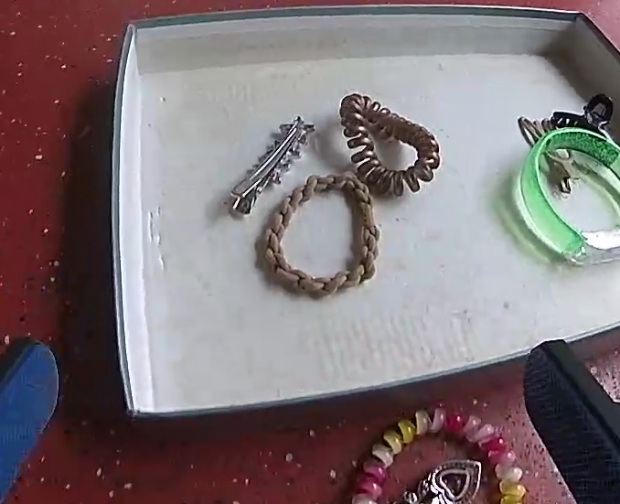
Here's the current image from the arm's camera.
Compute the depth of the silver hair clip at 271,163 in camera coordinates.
25.2cm.

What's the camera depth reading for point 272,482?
18.4cm.

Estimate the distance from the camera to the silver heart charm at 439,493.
18.0cm.

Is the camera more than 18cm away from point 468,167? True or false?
True.

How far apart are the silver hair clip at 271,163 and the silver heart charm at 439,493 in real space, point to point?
15.7cm.

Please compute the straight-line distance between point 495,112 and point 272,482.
22.6cm.

